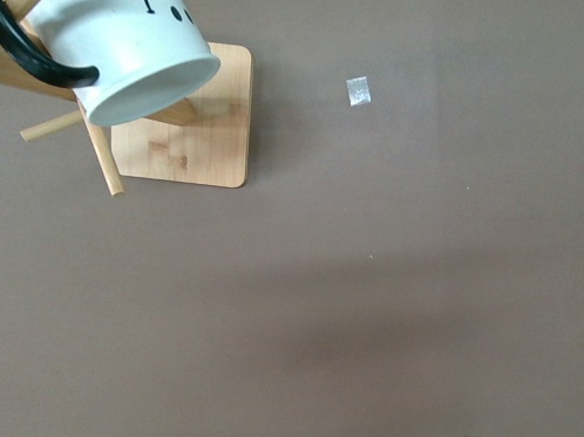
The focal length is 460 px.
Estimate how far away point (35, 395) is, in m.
0.618
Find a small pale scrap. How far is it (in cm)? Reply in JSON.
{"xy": [357, 90], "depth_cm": 52.8}
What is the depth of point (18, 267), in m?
0.576
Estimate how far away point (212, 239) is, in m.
0.569
